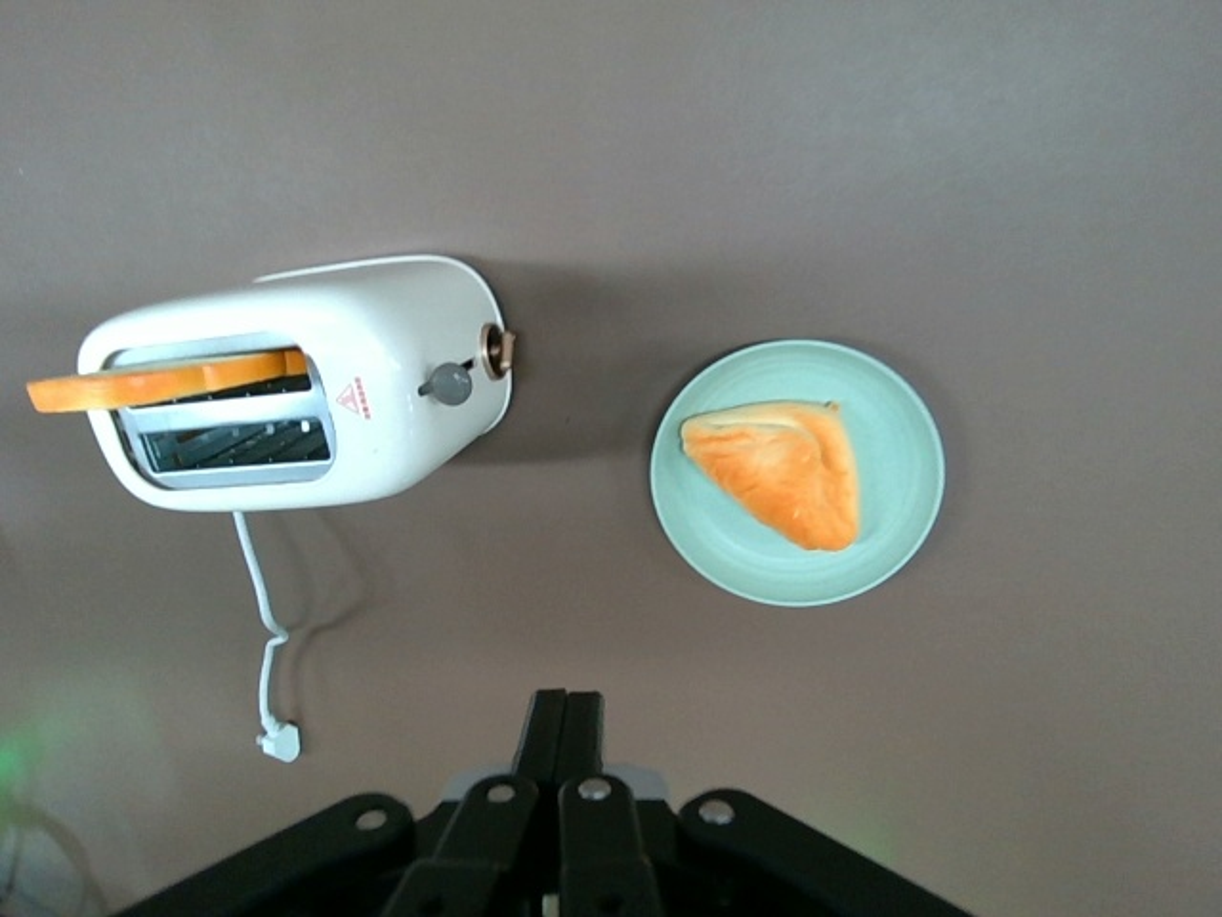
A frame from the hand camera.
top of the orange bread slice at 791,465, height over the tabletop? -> ~44 mm
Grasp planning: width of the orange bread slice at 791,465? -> ~102 mm
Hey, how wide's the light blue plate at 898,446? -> ~201 mm
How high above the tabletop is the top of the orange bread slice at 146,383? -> ~241 mm
